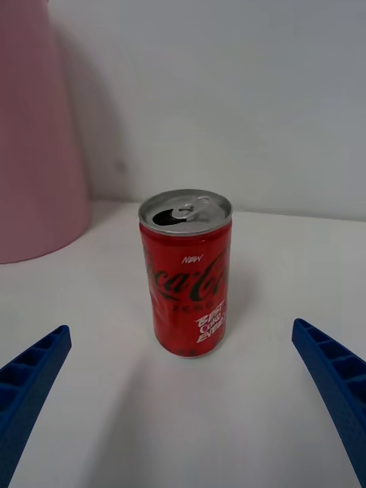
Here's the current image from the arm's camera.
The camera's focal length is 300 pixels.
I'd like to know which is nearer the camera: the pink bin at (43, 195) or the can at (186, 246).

The can is closer.

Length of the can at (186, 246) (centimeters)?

10.9cm, roughly.

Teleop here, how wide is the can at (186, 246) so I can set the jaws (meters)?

0.048m, roughly.

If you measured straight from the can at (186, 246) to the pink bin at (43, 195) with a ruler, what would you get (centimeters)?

Roughly 19.7cm in a straight line.

